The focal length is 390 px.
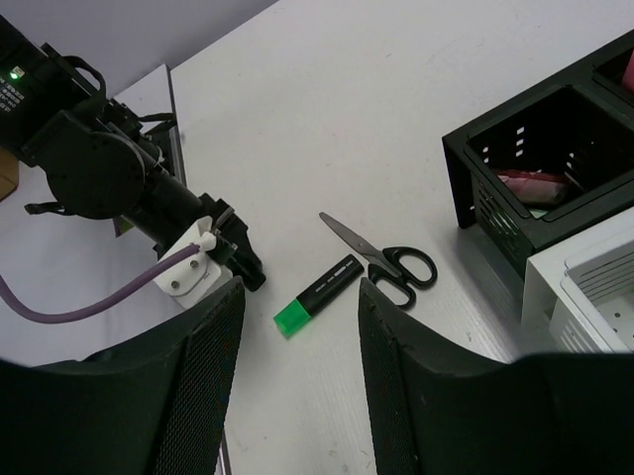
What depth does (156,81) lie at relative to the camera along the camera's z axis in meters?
0.769

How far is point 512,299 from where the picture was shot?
0.330 m

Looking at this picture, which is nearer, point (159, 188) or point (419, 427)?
point (419, 427)

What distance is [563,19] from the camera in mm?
451

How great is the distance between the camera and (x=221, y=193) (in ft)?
1.778

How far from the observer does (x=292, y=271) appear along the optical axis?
0.433 m

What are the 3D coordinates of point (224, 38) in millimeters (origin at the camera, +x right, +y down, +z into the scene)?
(-183, -404, 757)

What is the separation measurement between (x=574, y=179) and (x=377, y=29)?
1.320ft

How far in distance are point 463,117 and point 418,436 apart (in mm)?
443

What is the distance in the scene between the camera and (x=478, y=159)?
25.6cm

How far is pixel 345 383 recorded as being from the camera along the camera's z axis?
0.353 m

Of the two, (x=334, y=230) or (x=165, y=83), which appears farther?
(x=165, y=83)

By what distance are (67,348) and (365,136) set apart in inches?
19.03

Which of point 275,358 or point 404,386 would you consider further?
point 275,358

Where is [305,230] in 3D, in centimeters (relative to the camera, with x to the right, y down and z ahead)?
(-1.4, -1.6, 45.3)

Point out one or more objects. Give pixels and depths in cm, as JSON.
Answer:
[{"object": "green-capped highlighter", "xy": [317, 295], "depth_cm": 39.0}, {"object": "black organizer", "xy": [535, 187], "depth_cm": 30.7}]

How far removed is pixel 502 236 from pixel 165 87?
68.6cm

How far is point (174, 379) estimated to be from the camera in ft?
0.246
